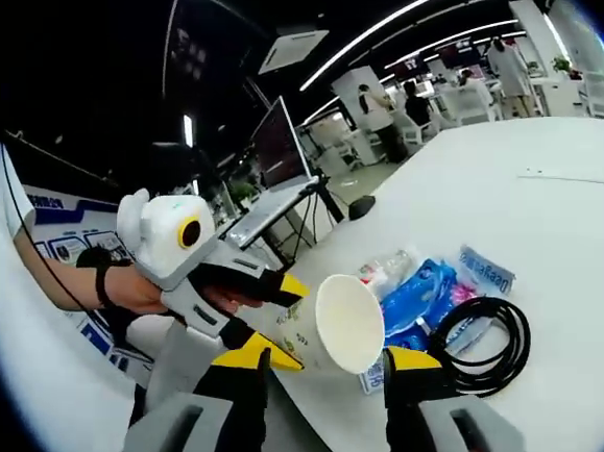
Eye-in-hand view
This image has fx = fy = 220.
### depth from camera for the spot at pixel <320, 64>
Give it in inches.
155.3 inches

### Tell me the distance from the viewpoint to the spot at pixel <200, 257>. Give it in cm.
19.1 centimetres

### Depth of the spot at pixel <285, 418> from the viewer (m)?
0.202 metres

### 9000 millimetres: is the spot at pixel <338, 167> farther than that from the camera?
no

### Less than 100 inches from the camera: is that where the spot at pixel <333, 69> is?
no

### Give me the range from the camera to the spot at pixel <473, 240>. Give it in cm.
26.5 centimetres

